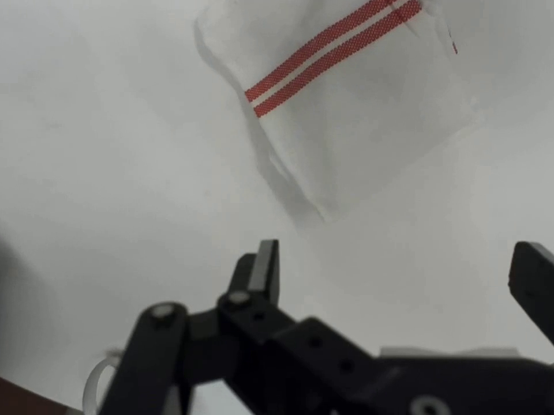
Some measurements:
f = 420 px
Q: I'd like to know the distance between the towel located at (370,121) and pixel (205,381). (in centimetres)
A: 26.8
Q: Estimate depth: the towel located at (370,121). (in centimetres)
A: 33.7
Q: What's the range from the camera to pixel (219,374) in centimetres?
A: 11.5
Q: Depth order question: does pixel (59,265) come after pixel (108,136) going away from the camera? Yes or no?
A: yes
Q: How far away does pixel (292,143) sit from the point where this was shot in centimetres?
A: 34.9
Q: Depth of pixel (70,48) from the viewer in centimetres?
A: 33.6
